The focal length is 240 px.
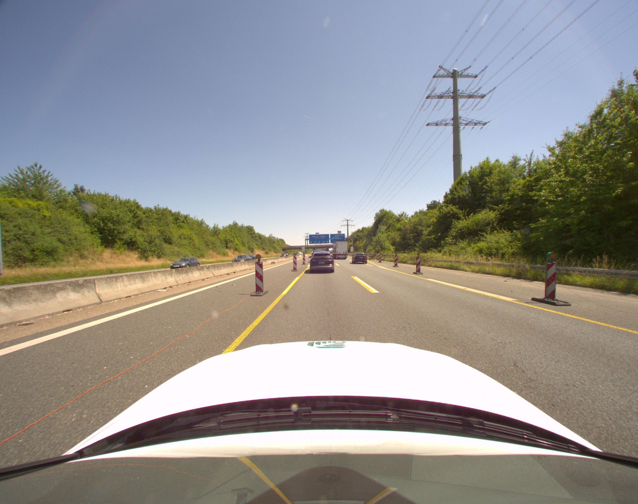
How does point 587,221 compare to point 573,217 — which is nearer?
point 573,217

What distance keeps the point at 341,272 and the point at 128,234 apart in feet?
122

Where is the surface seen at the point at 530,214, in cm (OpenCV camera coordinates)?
(1901, -326, 2189)

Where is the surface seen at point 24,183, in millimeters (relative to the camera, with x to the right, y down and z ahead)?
(-39399, -8683, 31475)

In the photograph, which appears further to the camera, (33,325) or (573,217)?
(573,217)

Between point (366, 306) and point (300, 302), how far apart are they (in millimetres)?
2024

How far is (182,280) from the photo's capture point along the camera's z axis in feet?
39.2

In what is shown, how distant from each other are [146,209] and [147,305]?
49.0 metres

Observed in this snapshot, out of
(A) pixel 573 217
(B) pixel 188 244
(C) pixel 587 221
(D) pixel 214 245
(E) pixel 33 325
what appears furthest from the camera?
(D) pixel 214 245

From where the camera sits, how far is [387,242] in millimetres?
46253

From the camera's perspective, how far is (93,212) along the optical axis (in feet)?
117

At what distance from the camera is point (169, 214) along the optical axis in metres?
65.1

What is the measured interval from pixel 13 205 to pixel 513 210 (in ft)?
169

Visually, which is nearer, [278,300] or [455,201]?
[278,300]

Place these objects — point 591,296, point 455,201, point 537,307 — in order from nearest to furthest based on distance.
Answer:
point 537,307 < point 591,296 < point 455,201

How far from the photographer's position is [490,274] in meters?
15.6

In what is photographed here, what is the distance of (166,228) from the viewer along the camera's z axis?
5129 centimetres

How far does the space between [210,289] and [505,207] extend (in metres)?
26.7

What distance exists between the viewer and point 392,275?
15240mm

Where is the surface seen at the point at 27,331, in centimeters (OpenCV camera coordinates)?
(-594, 160, 479)

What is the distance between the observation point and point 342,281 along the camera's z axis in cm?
1214

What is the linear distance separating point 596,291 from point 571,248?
859 centimetres

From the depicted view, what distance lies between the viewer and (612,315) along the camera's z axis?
18.2 feet
